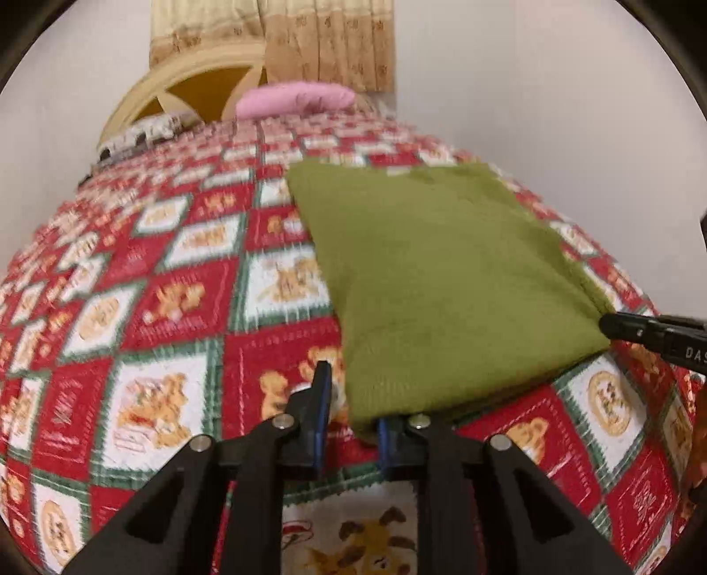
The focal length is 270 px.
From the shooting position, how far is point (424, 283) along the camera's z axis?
12.8cm

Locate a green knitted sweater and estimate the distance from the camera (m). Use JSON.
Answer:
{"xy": [441, 274], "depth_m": 0.134}

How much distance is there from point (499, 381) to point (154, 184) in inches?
25.53

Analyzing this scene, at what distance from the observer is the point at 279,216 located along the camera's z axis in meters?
0.274

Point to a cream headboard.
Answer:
(185, 89)

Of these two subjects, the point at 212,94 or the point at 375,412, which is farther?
the point at 212,94

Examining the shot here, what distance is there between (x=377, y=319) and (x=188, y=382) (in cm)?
11.2

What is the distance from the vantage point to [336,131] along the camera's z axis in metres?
0.646

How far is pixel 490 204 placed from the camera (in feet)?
0.727

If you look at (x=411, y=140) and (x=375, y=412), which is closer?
(x=375, y=412)

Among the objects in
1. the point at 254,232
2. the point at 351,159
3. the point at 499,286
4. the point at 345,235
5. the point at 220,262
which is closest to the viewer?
the point at 499,286

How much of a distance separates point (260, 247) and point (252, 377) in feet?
0.432

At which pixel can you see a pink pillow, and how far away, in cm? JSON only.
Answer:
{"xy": [296, 99], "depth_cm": 90.5}

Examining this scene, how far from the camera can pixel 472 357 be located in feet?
0.337

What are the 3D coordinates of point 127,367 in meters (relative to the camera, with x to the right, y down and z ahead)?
(-0.146, 0.044, 0.136)

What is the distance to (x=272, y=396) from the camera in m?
0.129

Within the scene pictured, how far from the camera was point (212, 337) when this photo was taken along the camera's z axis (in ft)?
0.515

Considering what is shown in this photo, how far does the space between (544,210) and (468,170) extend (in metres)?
0.200

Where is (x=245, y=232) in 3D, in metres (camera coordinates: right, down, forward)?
(-0.099, -0.069, 0.253)

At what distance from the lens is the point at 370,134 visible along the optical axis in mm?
599
